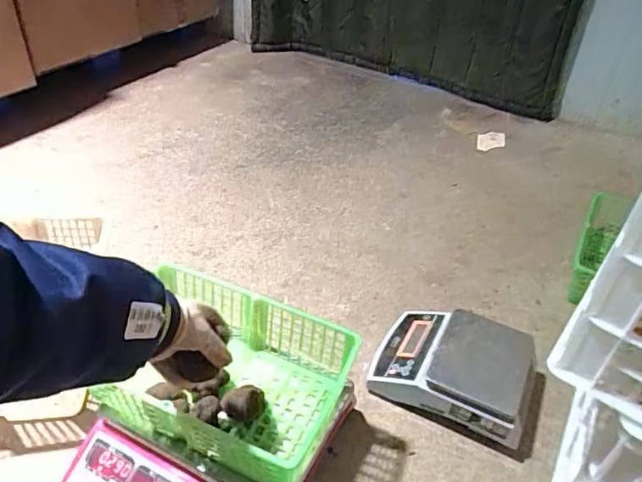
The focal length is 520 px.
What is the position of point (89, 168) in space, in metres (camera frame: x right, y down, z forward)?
(-0.612, -0.192, 1.370)

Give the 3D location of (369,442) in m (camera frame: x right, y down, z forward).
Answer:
(0.075, 0.313, 0.806)

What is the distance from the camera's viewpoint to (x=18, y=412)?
30.99 inches

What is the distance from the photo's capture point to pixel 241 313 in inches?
30.65

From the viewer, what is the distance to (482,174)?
1.50 metres

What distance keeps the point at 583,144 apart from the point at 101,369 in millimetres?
1643

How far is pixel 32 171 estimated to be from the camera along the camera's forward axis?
1325mm

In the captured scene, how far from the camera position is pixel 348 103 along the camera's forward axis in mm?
1866

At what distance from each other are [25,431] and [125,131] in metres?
1.03

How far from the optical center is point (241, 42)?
7.726ft

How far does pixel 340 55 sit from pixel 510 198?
1262 millimetres

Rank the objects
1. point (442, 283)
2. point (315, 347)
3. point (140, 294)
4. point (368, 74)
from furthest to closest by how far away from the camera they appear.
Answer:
point (368, 74)
point (442, 283)
point (315, 347)
point (140, 294)

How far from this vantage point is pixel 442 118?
6.050ft

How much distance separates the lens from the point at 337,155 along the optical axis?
1562mm

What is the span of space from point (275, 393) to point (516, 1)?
4.796ft

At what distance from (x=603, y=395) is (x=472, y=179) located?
99.7 cm

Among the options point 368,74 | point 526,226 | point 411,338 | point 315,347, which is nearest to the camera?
point 315,347

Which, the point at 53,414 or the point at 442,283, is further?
the point at 442,283

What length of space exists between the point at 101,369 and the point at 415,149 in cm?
133.4

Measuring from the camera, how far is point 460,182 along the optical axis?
1.46 metres

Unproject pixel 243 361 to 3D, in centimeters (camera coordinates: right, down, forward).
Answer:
(-11.8, 18.3, 79.2)

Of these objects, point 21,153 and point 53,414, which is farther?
point 21,153

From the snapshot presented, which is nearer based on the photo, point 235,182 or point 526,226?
point 526,226
